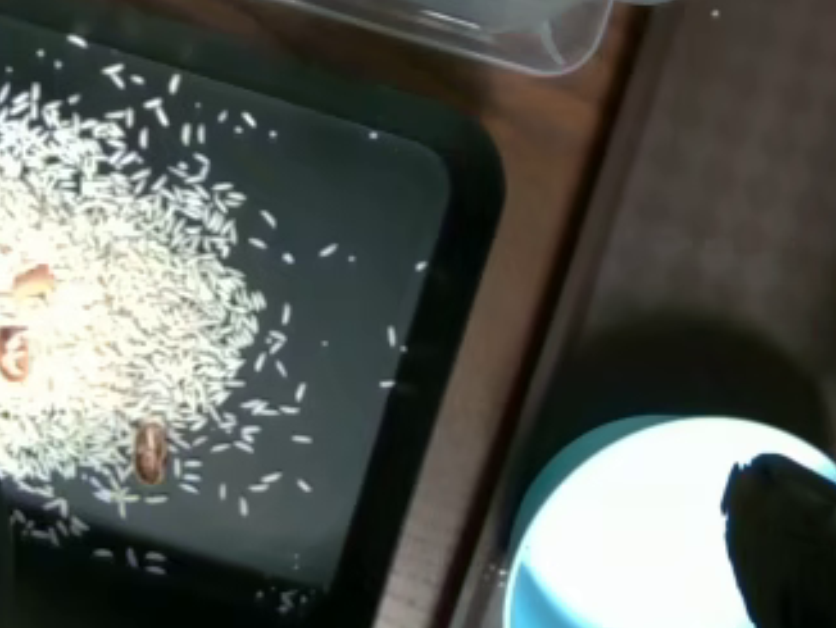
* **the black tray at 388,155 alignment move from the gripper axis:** right 0.9 cm, down 3.7 cm
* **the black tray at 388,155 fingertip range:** 19.7 cm
